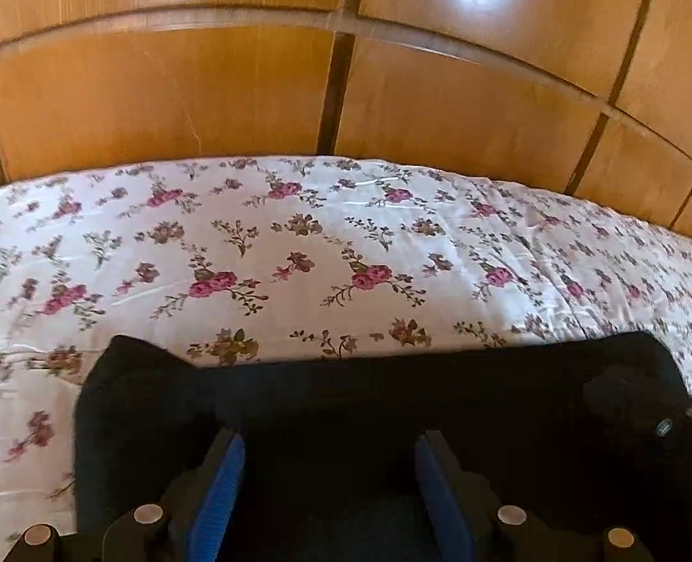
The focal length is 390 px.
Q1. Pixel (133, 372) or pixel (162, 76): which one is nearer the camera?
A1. pixel (133, 372)

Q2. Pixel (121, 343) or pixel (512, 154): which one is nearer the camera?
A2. pixel (121, 343)

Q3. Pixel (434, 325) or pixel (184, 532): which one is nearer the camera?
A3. pixel (184, 532)

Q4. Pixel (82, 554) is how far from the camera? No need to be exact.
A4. 5 centimeters

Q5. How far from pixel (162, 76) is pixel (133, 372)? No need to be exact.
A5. 33 centimeters

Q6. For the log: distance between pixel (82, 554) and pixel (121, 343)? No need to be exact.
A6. 12 centimeters

